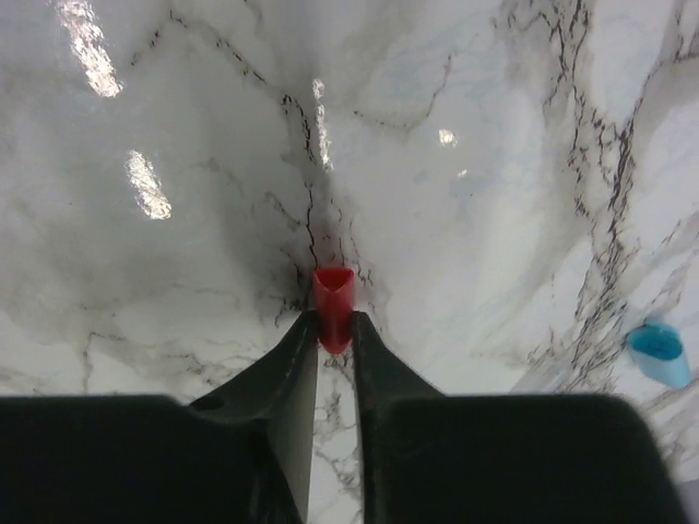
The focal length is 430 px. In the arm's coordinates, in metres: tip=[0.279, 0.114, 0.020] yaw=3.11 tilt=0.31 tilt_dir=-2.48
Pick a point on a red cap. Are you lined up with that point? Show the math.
Red cap: pixel (333, 283)
Going straight down, the gripper lands at: (334, 320)
Error right in the picture: about -0.001 m
Error up in the picture: about 0.020 m
Picture right, in the arm's axes = (cos(yaw), sin(yaw)) = (cos(3.11), sin(3.11)) = (-1.000, 0.032)
Picture up, in the arm's axes = (-sin(yaw), cos(yaw)) = (-0.032, -1.000)
Move = error right * picture right + error up * picture up = -0.001 * (-1.000, 0.032) + 0.020 * (-0.032, -1.000) = (0.000, -0.020) m
New position = tip + move = (0.279, 0.114) + (0.000, -0.020) = (0.279, 0.094) m
Distance to move = sqrt(0.000^2 + (-0.020)^2) = 0.02000 m
Lined up (within 0.02 m)? 0.02000 >= 0.02, so no
